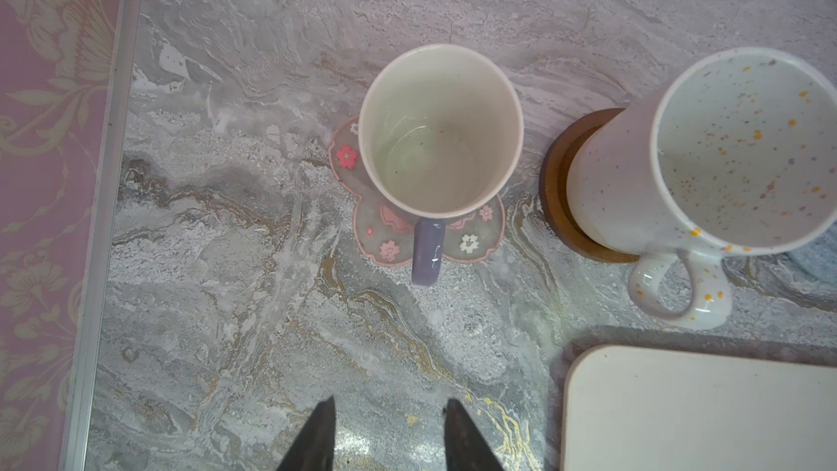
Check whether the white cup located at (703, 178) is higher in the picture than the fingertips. Yes
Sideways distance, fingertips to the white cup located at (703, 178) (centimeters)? Right by 21.0 cm
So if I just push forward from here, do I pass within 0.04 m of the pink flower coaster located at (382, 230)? Yes
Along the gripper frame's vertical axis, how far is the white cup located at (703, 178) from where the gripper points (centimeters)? Up by 2.8 cm
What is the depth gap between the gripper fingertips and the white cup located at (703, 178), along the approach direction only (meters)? 0.137 m
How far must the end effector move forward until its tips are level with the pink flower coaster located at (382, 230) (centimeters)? 16.6 cm
